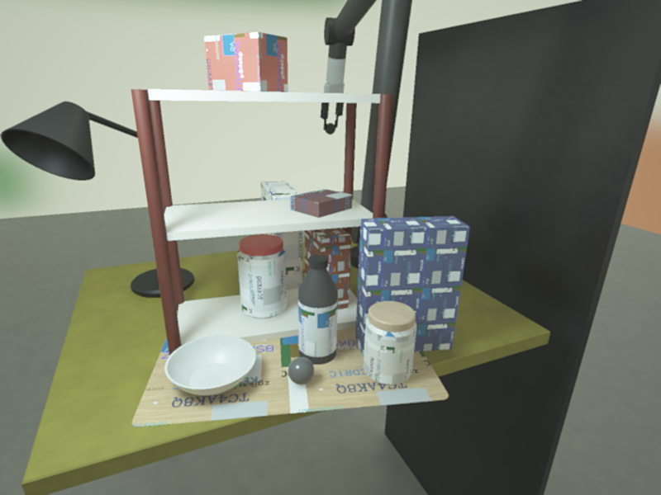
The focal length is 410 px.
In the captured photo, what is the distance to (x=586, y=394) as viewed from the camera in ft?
6.227

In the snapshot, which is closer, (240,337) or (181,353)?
(181,353)

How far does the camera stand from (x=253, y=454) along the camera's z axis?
5.078 feet

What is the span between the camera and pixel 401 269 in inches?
24.98

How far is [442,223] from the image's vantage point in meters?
0.640

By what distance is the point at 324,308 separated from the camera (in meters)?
0.624

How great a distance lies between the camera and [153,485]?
142.0 cm

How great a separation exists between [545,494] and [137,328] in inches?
58.02

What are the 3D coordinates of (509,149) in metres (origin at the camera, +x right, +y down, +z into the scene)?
(0.398, -0.218, 0.905)

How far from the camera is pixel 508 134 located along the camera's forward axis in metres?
0.902

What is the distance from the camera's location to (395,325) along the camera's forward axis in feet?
1.889

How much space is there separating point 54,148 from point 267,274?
0.395 m

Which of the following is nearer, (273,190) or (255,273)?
(255,273)

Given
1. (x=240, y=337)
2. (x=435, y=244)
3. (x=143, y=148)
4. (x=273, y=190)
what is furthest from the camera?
(x=273, y=190)

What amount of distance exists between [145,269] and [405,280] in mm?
671

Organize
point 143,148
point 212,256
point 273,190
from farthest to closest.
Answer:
1. point 212,256
2. point 273,190
3. point 143,148

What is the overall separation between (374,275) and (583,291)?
1.475 feet

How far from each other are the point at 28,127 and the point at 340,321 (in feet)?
1.850

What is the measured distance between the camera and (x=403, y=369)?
0.604m

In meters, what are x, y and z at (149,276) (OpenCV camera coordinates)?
(-0.408, 0.066, 0.915)

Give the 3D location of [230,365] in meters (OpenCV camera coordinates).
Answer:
(-0.159, 0.187, 0.646)

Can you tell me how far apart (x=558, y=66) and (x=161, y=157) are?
755 mm

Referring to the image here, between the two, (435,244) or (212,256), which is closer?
(435,244)
